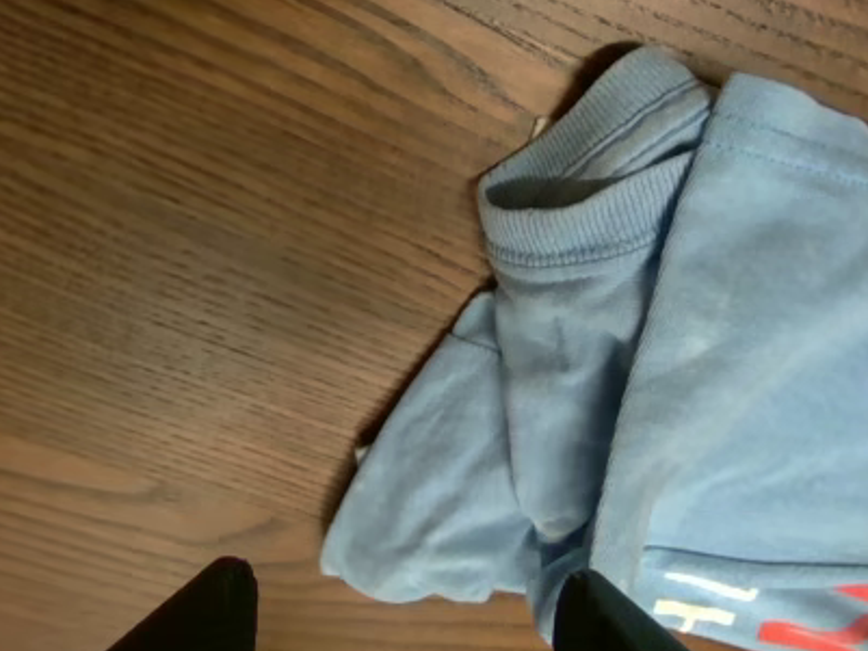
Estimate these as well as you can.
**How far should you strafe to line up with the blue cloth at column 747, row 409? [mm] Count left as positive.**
-95

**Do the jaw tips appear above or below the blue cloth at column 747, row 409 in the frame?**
below

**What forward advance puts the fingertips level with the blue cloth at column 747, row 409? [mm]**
98

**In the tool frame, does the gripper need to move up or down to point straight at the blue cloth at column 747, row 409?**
down

